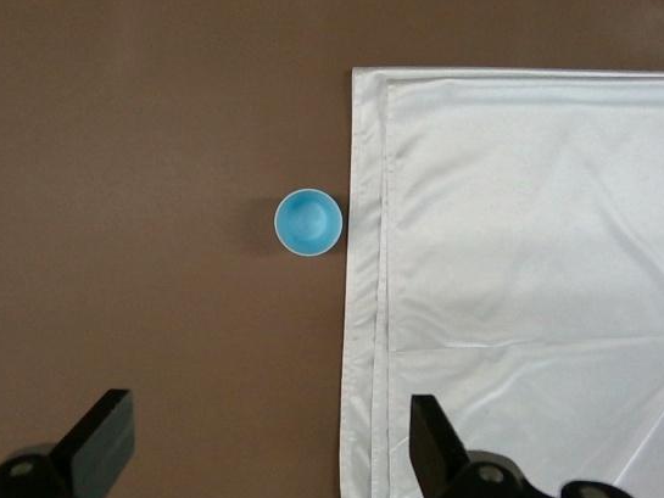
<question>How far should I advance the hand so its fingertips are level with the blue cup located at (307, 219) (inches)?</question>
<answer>Approximately 16.8 inches.</answer>
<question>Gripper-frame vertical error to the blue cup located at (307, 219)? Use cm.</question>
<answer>Go 4.7 centimeters up.</answer>
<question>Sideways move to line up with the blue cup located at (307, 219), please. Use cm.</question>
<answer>1.6 centimeters to the right, more or less.</answer>
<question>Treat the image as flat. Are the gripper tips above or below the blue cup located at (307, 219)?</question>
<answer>The gripper tips appear below the blue cup located at (307, 219) in the image.</answer>
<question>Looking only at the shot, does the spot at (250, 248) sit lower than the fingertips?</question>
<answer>No.</answer>
